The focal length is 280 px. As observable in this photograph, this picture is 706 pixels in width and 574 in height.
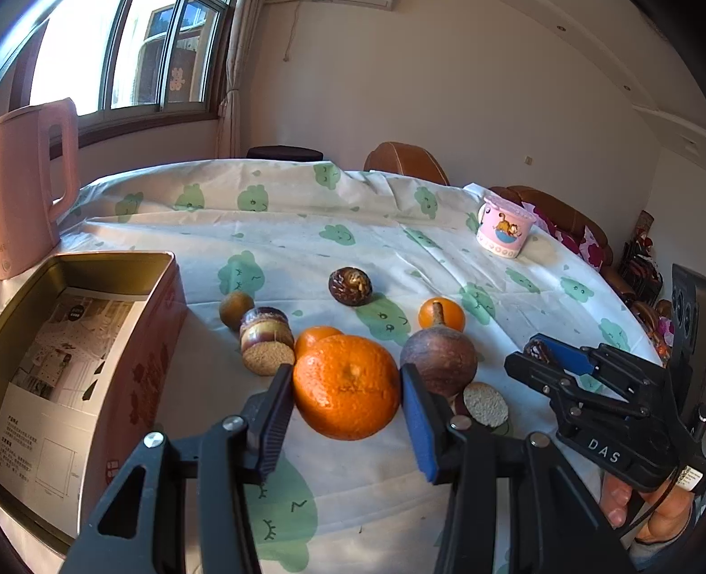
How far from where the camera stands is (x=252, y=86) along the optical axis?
187.2 cm

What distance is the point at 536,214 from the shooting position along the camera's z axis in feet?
6.370

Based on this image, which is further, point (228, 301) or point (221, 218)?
point (221, 218)

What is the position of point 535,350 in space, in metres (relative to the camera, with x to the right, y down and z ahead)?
(0.127, 0.042, 0.157)

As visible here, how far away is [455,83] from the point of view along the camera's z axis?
6.095 ft

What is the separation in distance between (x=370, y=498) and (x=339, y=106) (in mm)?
2568

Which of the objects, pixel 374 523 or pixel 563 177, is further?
pixel 563 177

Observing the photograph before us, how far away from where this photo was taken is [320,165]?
412 millimetres

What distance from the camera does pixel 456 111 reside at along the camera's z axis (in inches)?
79.41

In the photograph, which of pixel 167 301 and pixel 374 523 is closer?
pixel 374 523

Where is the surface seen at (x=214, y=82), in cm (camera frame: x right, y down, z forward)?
(-107.1, -163.5, 152.2)

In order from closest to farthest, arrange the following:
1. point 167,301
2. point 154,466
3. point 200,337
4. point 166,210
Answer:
point 154,466 → point 167,301 → point 200,337 → point 166,210

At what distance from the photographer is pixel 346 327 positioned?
8.19 inches

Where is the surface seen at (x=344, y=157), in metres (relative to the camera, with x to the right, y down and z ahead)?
(-0.075, -1.179, 2.302)

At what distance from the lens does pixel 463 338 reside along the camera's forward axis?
155mm

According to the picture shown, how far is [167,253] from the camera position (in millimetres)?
162

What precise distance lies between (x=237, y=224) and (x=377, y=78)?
2.369 meters

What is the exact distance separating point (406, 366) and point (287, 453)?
76 millimetres

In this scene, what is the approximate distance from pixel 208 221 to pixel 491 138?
8.956 ft

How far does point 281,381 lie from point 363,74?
2.580 metres

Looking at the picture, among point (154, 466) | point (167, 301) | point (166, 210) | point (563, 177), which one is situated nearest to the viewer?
point (154, 466)

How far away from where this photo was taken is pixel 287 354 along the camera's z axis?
15.1cm

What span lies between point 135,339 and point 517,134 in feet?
9.992
